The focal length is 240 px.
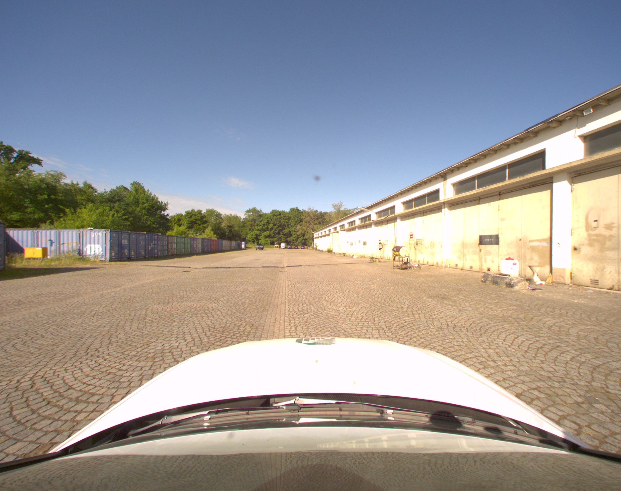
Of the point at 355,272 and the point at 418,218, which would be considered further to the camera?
the point at 418,218

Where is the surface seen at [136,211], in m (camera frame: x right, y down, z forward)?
(-36.92, -7.05, 51.80)

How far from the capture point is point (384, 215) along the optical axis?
86.0 feet

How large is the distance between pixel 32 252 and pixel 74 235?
2509mm

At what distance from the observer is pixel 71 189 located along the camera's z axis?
40.8 meters

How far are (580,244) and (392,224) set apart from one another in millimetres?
13906

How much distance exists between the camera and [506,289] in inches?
291

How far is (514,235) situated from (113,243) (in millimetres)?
26330

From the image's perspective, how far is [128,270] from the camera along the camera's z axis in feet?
46.9

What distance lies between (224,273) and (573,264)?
14524 millimetres

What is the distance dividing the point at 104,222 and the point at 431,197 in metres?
33.4

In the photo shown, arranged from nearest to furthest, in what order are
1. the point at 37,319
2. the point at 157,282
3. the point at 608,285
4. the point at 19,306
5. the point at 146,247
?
the point at 37,319 → the point at 19,306 → the point at 608,285 → the point at 157,282 → the point at 146,247

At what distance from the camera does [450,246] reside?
14.0 m

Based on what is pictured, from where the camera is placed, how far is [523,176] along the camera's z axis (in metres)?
9.28

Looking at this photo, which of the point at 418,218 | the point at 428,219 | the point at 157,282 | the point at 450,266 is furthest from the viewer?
the point at 418,218

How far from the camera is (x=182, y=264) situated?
65.3ft

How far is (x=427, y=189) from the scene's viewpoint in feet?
52.2

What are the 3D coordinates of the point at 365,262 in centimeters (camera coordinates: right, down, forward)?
(445, 138, 1956)

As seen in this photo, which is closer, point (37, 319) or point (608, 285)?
point (37, 319)

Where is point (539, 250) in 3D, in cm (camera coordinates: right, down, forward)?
(858, 20, 897)

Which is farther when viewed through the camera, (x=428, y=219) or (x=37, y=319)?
(x=428, y=219)

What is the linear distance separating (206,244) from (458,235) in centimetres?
4089

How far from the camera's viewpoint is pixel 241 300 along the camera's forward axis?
22.0 feet
